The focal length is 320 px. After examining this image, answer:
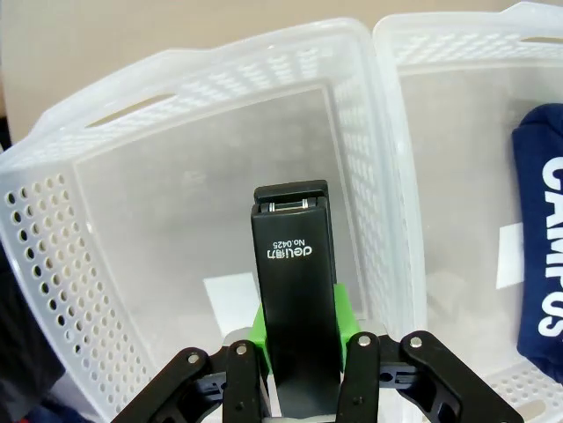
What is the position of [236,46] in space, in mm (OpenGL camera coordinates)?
(-16, 60, -101)

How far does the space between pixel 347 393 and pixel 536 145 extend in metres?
0.176

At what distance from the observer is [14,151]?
12.0 cm

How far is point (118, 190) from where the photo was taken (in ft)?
0.649

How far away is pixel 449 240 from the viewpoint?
19.0 cm

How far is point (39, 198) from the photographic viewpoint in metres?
0.161

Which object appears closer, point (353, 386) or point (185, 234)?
point (353, 386)

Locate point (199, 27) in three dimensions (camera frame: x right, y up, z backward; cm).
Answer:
(-5.0, 11.4, -16.5)

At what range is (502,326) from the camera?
0.207 m

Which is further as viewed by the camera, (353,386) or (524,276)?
(524,276)

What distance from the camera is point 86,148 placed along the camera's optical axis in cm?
18.0

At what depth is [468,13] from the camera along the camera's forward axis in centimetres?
8.9

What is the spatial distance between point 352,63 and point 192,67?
6.0cm

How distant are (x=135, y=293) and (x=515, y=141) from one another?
0.937 ft

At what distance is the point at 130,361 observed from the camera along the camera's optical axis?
21.9 cm

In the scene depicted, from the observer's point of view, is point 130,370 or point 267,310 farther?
point 130,370

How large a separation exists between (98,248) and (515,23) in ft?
0.926

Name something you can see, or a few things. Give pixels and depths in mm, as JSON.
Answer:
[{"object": "stapler", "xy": [295, 292], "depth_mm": 114}]
